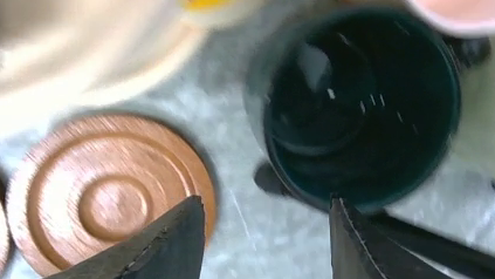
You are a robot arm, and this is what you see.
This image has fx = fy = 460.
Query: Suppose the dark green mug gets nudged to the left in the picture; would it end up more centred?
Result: yes
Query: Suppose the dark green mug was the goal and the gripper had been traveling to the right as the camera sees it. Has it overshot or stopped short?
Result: stopped short
